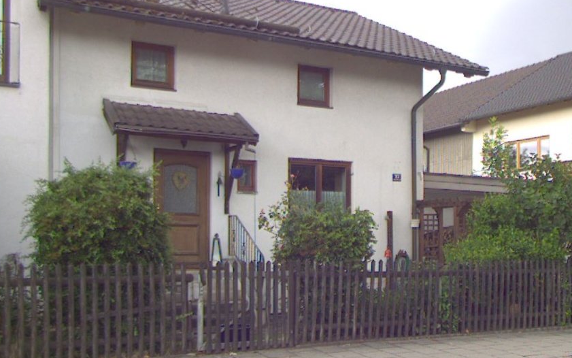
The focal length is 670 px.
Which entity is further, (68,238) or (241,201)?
(241,201)

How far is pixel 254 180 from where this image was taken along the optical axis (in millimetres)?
12797

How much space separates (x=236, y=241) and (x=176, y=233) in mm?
1093

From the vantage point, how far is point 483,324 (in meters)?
9.45

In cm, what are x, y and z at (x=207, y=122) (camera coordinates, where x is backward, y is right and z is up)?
(-1166, -132, 92)

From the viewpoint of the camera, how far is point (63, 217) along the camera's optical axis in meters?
7.24

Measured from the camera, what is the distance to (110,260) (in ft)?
24.4

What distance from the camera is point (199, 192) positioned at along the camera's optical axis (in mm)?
12472

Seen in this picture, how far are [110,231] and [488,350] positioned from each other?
14.9 feet

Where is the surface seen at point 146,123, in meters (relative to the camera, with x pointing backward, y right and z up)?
(-11.00, -2.21, 0.84)

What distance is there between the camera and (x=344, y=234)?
8563 mm

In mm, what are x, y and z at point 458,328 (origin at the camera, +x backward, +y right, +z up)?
(-9158, 2434, -2015)

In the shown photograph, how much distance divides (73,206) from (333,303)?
332 centimetres

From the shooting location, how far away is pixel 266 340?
8469 millimetres

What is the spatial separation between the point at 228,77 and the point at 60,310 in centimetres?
639

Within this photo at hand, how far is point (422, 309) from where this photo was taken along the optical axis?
29.8 feet

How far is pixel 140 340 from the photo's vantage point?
7402 mm

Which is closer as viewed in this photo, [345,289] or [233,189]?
[345,289]

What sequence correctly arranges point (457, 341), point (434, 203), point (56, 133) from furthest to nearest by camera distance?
point (434, 203), point (56, 133), point (457, 341)

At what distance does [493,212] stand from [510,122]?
1953 cm

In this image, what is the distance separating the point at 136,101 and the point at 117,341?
17.5ft

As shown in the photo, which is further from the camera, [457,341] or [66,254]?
[457,341]

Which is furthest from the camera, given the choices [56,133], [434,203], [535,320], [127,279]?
[434,203]
